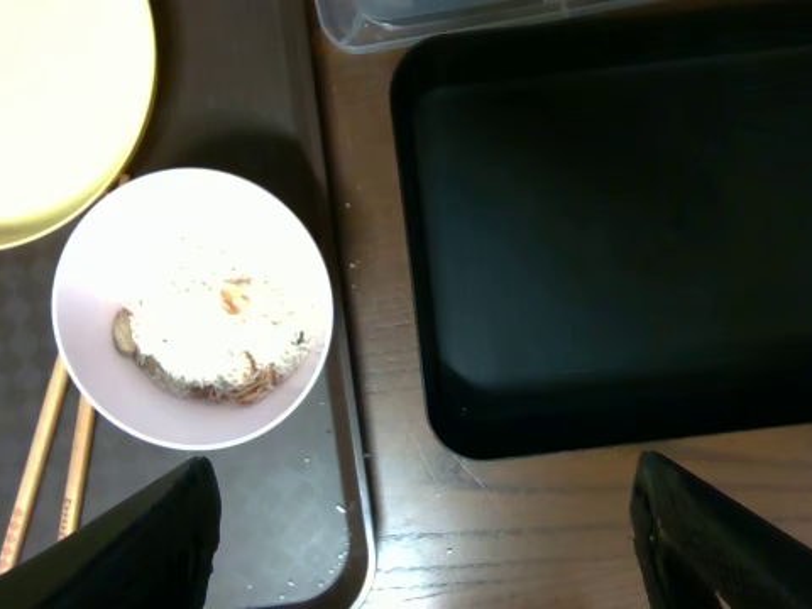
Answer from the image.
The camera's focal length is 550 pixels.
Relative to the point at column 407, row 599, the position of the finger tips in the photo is higher.
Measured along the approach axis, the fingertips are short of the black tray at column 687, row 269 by 19.0 cm.
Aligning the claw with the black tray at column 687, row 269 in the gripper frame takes 13.8 cm right and 3.0 cm down.
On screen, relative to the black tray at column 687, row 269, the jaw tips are lower.
